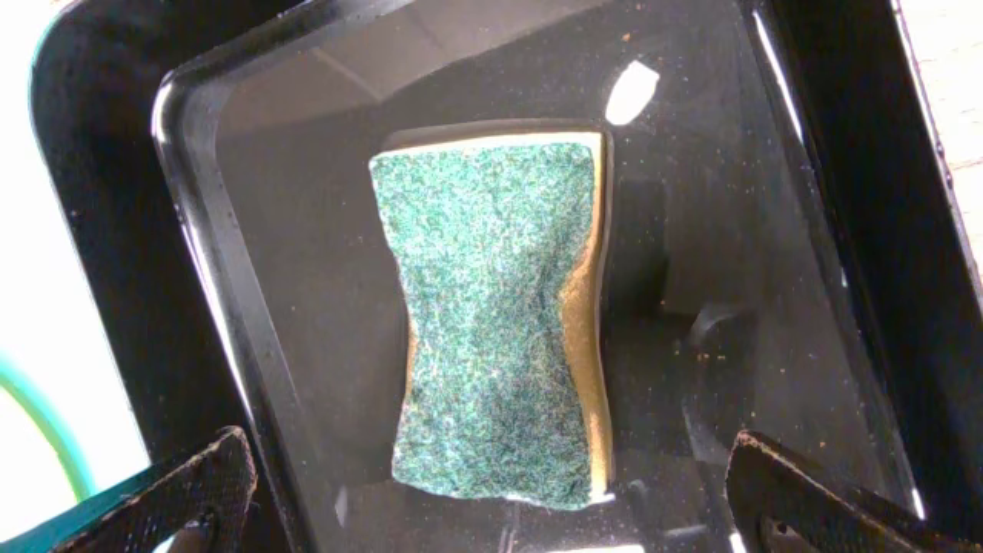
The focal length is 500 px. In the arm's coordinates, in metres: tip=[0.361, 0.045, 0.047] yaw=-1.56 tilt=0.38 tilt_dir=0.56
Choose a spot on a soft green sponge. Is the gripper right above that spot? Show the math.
Soft green sponge: at (492, 315)
Spot straight below the gripper: (509, 406)
Offset right in the image ≈ -0.004 m
Offset up in the image ≈ 0.022 m
Image right, in the arm's axes = (cos(yaw), sin(yaw)) = (cos(-1.56), sin(-1.56)) = (0.011, -1.000)
Image up, in the arm's axes = (-sin(yaw), cos(yaw)) = (1.000, 0.011)
Move = offset right × image right + offset up × image up = -0.004 × (0.011, -1.000) + 0.022 × (1.000, 0.011) = (0.022, 0.004) m
Target = tip + move = (0.361, 0.045) + (0.022, 0.004) = (0.383, 0.049) m
Distance to move = √(0.022² + 0.004²) = 0.022 m
Lined up (within 0.02 m)? 0.022 ≥ 0.02, so no
